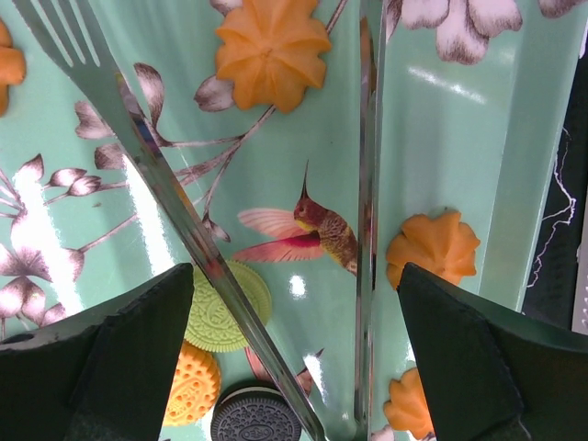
What's the spacing between the jaw tips and the green cookie @ (x=221, y=308)?
Answer: The fingertips are 3.8 centimetres from the green cookie @ (x=221, y=308).
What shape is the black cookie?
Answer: The black cookie is round.
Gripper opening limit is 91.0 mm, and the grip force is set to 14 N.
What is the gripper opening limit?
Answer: The gripper opening limit is 91.0 mm.
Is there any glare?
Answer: Yes, bright light reflections show on the shiny surface.
Guess how far the green tray @ (x=432, y=120) is from the lens.
Answer: Maybe 14.7 centimetres.
gripper axis vs the green tray @ (x=432, y=120): inside 4.8 centimetres?
Answer: No.
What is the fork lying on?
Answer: The fork is lying on the pale green tray with a bird and flower print.
